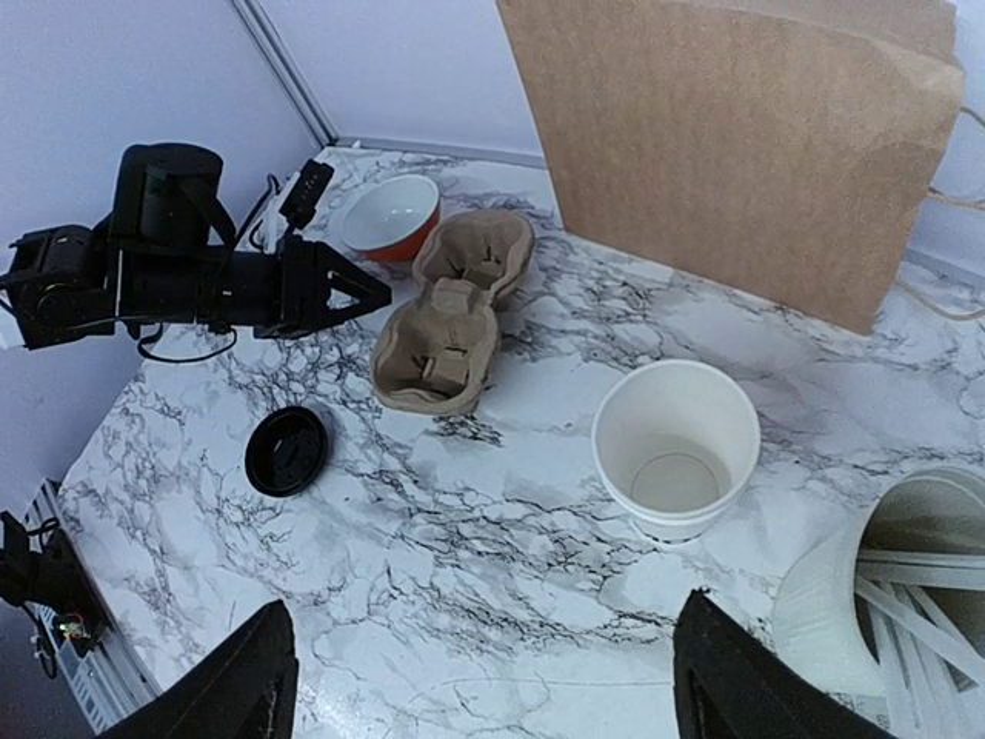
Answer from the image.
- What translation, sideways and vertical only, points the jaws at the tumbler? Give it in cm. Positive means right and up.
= [+22.7, -10.6]
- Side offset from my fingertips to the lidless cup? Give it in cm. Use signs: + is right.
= +13.6
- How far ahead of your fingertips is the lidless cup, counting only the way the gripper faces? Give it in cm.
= 22.5
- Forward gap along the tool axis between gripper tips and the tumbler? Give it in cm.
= 6.7
